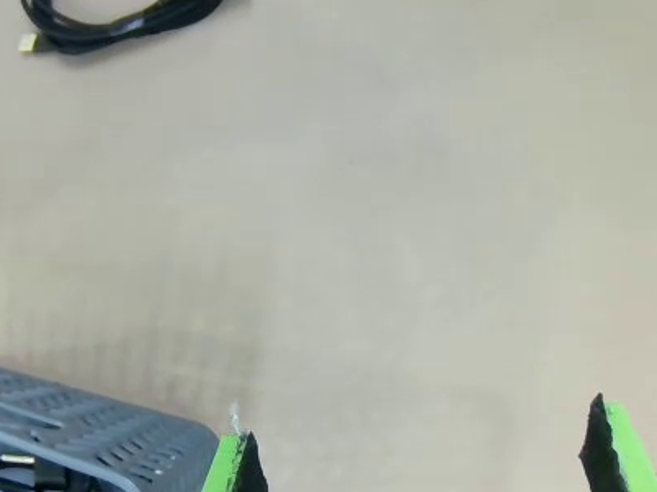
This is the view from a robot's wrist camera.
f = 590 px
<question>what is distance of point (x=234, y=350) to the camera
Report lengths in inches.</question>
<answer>approximately 12.8 in</answer>
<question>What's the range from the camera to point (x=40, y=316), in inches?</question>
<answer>approximately 13.3 in</answer>
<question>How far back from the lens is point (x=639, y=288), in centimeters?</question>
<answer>approximately 30.3 cm</answer>
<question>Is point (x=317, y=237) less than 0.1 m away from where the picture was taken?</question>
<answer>no</answer>
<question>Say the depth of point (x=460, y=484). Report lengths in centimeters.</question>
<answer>approximately 30.6 cm</answer>
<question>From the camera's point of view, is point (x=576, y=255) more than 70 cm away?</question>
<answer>no</answer>
